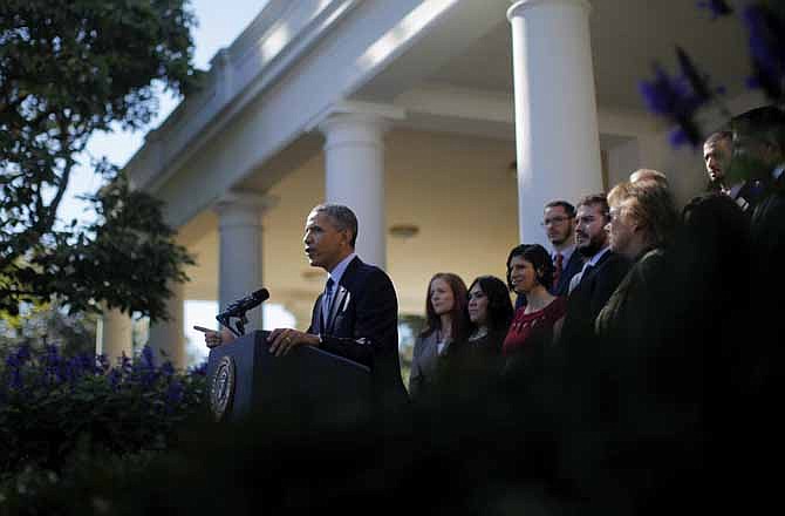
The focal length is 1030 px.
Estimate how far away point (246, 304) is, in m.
4.67
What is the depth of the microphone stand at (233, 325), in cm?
477.7
